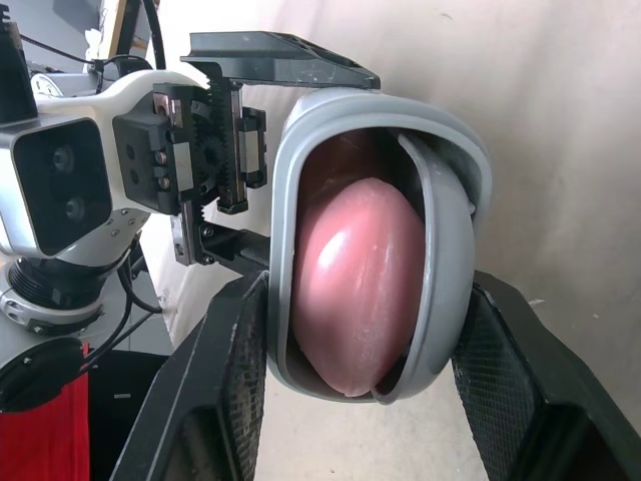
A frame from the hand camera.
For the pale grey domed plastic lid seen at (451,159) versus the pink soap bar seen at (362,234), the bigger one in real life is the pale grey domed plastic lid.
For the pink soap bar seen at (362,234) to end up where the pale grey domed plastic lid seen at (451,159) is, the camera-frame move is 2.0cm to the right, 1.6cm up and 1.3cm forward.
